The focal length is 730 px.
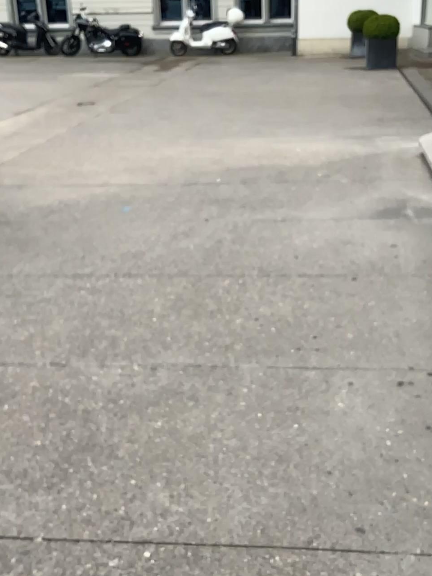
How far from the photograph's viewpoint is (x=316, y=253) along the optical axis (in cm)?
460

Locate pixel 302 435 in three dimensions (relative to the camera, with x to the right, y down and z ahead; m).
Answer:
(0.32, 0.55, 2.71)

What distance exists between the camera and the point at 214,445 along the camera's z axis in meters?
2.69

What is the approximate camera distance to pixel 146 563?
7.03 ft

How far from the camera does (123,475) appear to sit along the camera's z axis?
8.36 feet

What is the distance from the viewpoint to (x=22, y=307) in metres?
4.08

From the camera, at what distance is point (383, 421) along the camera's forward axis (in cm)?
276

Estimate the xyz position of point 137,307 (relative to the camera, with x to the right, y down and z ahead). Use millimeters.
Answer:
(-428, 104, 3980)

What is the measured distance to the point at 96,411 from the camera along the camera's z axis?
2.97 meters

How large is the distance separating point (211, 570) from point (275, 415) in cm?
86

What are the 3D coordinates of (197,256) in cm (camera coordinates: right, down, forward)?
(-12, -20, 468)

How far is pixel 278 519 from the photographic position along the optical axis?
7.45ft

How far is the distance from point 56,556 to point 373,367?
159 centimetres

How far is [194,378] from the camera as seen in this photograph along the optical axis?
319cm
